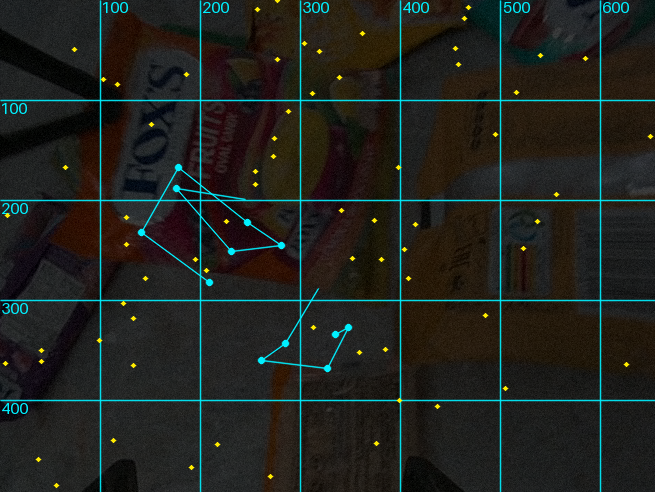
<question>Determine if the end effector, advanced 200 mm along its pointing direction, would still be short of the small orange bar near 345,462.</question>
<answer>No</answer>
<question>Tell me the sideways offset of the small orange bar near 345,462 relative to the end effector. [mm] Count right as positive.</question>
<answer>35</answer>
